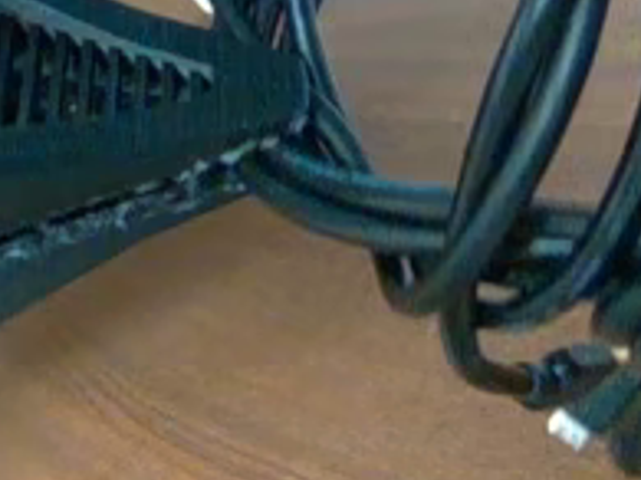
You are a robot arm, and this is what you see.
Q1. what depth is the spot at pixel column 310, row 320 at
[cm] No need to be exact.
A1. It's 64cm away.

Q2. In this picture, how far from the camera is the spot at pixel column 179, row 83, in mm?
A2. Roughly 190mm.

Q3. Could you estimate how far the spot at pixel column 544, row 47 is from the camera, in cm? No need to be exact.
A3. Approximately 15cm.

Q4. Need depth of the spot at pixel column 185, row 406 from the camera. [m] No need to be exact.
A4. Its depth is about 0.66m.

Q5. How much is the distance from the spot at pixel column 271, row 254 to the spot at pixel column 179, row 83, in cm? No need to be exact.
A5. They're about 53cm apart.

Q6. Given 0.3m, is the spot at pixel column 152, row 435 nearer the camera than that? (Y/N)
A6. N

